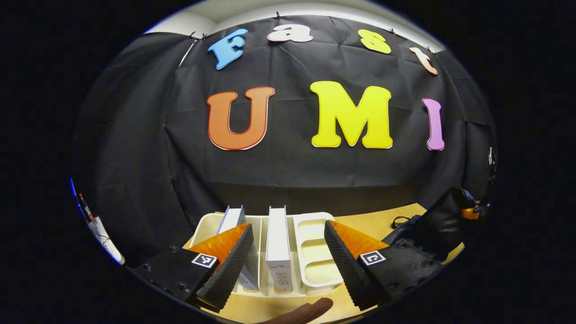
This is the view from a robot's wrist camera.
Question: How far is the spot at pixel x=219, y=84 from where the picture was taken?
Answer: It's roughly 48.1 cm from the lens.

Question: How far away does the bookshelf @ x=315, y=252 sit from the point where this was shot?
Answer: I'd estimate 24.2 cm.

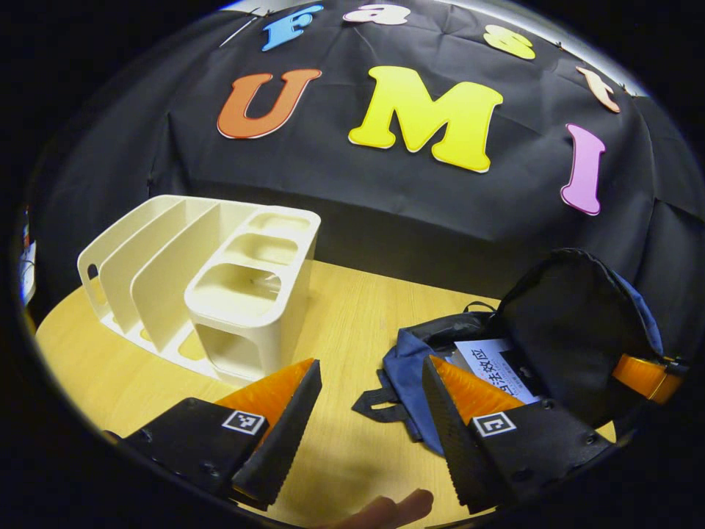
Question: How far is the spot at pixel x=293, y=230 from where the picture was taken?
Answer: It's roughly 32.3 cm from the lens.

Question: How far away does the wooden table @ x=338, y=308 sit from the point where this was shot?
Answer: I'd estimate 41.2 cm.

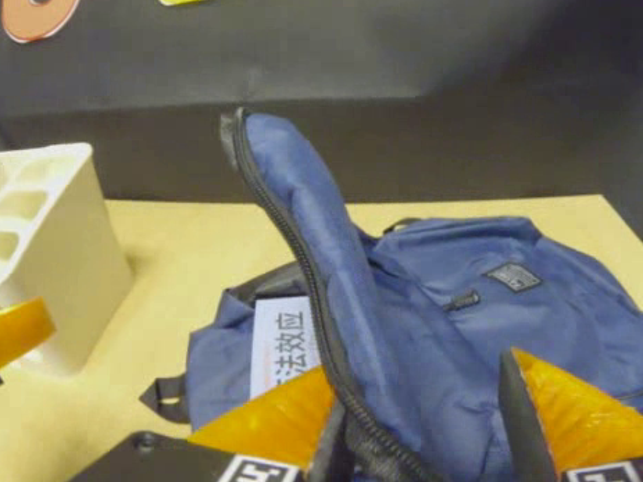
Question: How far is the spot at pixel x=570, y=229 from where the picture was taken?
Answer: It's roughly 52.7 cm from the lens.

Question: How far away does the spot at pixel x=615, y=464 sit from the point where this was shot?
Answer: I'd estimate 6.3 cm.

